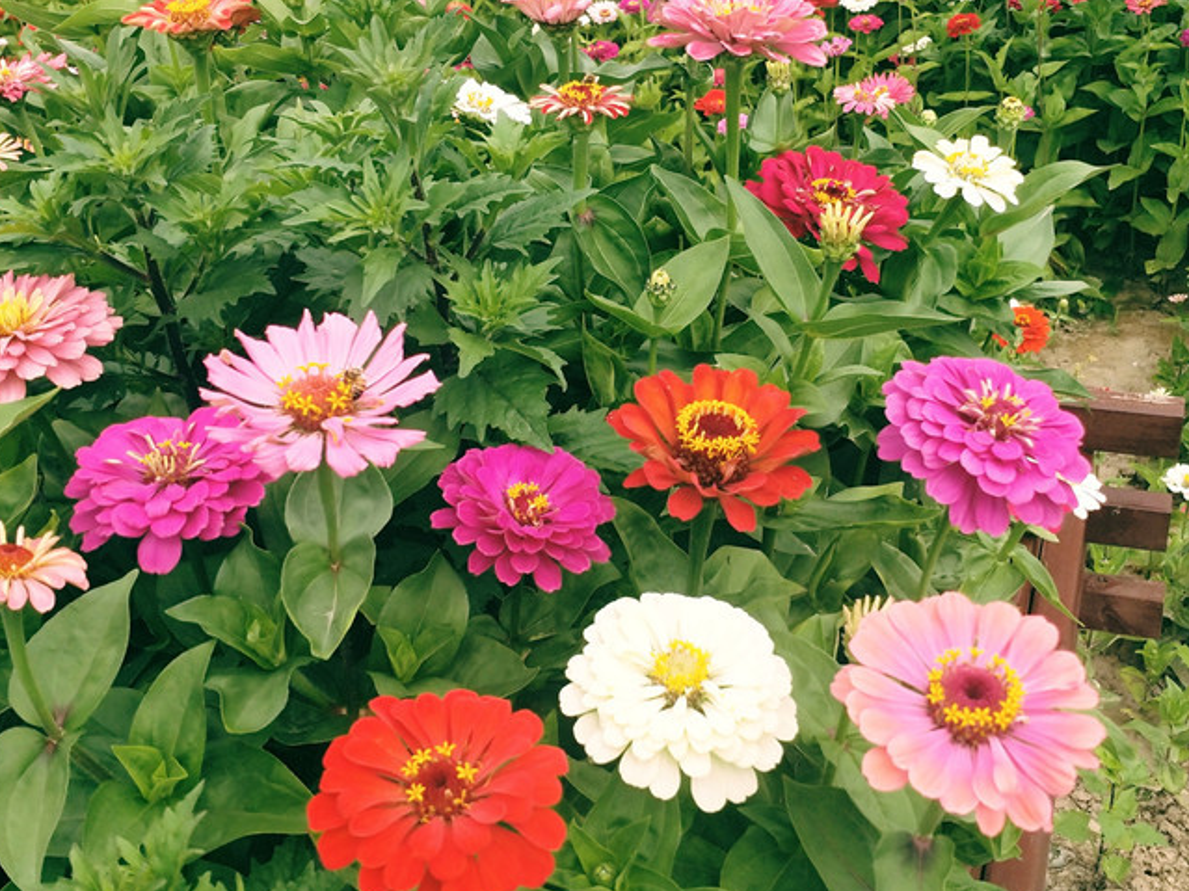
The real-world width of the white daisy-like flower at (681, 696) is close to 2.8 inches.
Width-wise, the pink zinnia flower at (970, 709) comes in at 3.3 inches.
The camera's distance to the red-orange flower at (441, 802) comes out to 23.0 inches.
